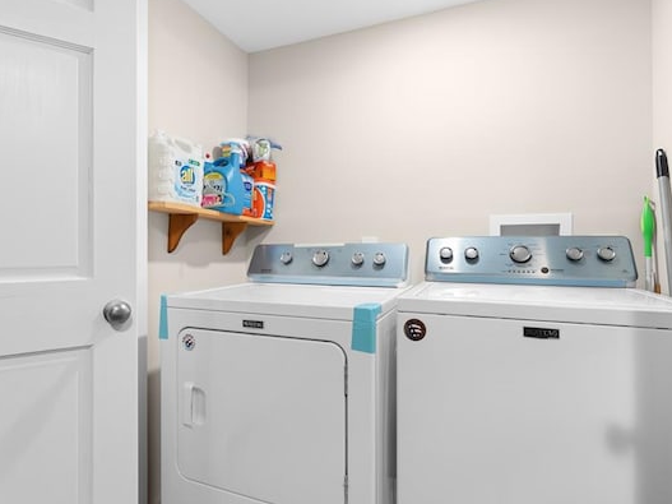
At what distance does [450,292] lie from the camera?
4.26ft

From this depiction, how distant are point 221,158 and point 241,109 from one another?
0.50 metres

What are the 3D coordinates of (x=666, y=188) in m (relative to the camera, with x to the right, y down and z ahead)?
(1.08, -0.21, 1.32)

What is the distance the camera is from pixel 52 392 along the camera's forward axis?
3.52ft

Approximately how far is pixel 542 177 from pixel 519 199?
13 cm

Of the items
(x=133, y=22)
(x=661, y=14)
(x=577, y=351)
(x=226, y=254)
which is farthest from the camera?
(x=226, y=254)

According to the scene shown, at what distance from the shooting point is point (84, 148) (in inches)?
43.3

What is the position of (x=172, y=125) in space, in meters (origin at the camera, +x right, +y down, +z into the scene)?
(-0.75, -0.58, 1.73)

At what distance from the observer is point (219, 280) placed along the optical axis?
207 cm

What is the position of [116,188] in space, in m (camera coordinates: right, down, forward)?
(-0.66, -0.19, 1.15)

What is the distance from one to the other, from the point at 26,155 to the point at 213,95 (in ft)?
3.77

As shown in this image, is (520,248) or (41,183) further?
(520,248)

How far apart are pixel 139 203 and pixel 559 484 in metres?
1.64

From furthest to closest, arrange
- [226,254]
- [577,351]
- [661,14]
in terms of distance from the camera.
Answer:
[226,254]
[661,14]
[577,351]

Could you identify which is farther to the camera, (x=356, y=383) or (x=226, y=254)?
(x=226, y=254)

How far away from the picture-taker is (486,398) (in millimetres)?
1065

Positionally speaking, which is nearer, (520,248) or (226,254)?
(520,248)

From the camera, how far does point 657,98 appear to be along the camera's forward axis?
1.54 m

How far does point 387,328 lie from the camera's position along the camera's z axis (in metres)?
1.25

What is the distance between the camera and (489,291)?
1.34 meters

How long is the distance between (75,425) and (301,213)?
140 cm

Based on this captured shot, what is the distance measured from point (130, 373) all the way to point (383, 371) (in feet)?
2.58

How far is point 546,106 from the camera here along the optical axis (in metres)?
1.74
